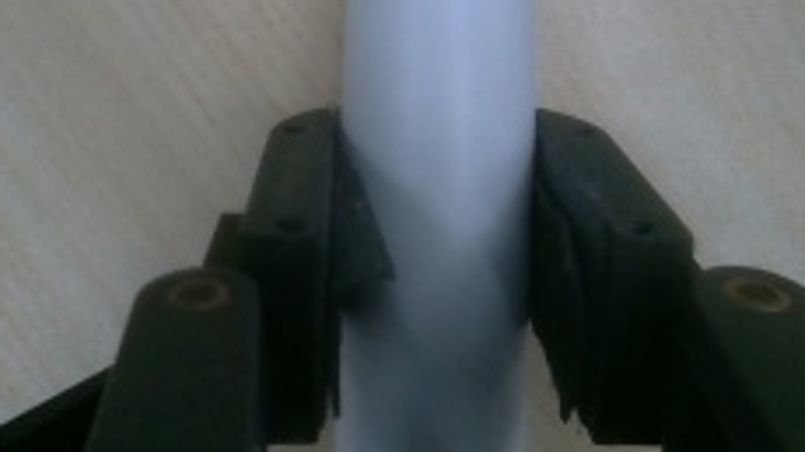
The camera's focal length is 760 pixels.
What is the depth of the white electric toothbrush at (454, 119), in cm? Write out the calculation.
Physical size: about 2.2 cm
Endpoints: (343, 117), (532, 121)
Size in pixels = sqrt((532 - 343)^2 + (121 - 117)^2) = 189 px
Depth = focal length * physical size / size in pixels = 760 * 2.2 / 189 = 8.8 cm
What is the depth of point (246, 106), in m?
0.115
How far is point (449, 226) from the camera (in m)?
0.084
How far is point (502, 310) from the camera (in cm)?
8.6
